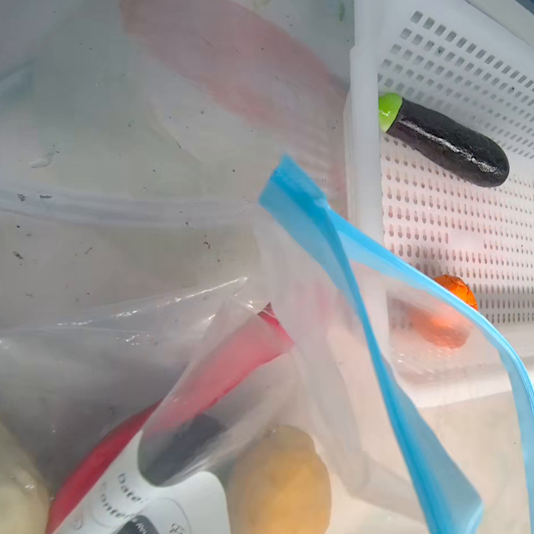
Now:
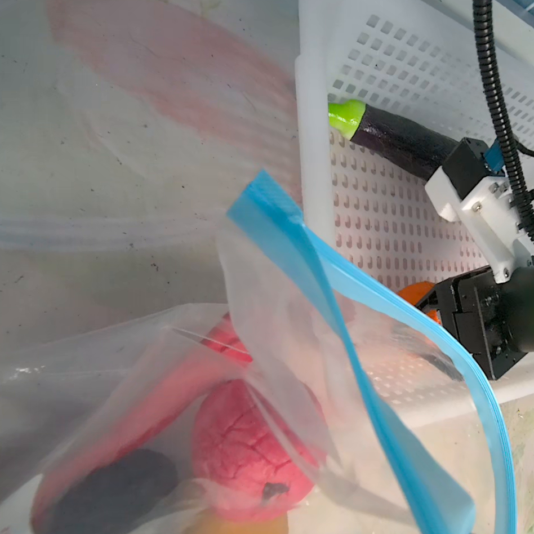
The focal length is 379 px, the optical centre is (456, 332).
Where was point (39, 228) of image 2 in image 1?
[107, 204]
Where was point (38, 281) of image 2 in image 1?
[104, 253]
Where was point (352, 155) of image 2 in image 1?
[386, 147]
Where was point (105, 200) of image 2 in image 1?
[165, 180]
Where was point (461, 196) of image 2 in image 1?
moved
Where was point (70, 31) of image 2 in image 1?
[139, 22]
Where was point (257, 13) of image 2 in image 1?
[303, 10]
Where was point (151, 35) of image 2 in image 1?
[209, 29]
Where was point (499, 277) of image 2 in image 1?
moved
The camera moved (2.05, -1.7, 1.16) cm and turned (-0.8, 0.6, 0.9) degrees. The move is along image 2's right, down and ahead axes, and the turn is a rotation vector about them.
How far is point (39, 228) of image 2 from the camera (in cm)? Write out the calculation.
In image 1: (107, 204)
Lens distortion: small, but non-square pixels can throw off triangulation
Depth by eye ≈ 21.0 cm
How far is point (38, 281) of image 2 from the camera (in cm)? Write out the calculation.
In image 1: (104, 253)
Lens distortion: small
Without the rotation = (104, 253) rotated by (0.8, -0.6, -0.9) degrees = (94, 252)
Disparity in x = 94 - 38 = 56 px
Pixels from centre = 94 - 456 = -362 px
Depth = (focal length * move right - pixels from centre * move ahead) / disparity = (379 * 2.05 - (-362) * 1.16) / 56 = (776.95 - (-419.92)) / 56 = 1196.87 / 56 = 21.4 cm
